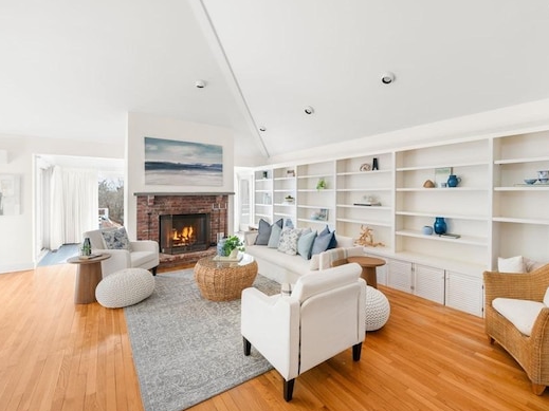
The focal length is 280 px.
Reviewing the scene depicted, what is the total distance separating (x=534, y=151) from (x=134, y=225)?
20.7 ft

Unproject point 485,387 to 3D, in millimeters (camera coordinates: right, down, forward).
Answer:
(1594, 1375, 1937)

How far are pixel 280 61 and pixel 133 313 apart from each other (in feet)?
12.8

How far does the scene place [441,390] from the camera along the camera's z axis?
193 cm

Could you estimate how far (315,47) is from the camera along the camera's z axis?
3.61m

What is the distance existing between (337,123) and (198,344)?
13.7 ft

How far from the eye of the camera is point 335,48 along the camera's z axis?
350cm

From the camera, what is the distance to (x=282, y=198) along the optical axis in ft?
23.9

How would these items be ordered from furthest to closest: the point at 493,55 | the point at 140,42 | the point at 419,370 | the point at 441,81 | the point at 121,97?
1. the point at 121,97
2. the point at 140,42
3. the point at 441,81
4. the point at 493,55
5. the point at 419,370

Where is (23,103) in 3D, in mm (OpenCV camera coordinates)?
(-3936, -1616, 4684)

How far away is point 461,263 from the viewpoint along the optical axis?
11.7 ft

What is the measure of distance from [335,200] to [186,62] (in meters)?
3.48

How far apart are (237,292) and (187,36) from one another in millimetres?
3652

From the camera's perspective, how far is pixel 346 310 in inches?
86.4

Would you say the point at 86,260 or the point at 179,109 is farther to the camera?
the point at 179,109

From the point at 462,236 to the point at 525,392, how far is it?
7.27 ft

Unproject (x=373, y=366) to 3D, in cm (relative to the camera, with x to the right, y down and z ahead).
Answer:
(86, 137, 226)

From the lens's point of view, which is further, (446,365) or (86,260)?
(86,260)

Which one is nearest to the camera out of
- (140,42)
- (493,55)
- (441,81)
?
(493,55)

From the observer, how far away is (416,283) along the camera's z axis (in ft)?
12.4

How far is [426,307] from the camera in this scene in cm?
336

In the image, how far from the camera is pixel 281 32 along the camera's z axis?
3.57 metres

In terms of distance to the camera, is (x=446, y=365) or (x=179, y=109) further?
(x=179, y=109)
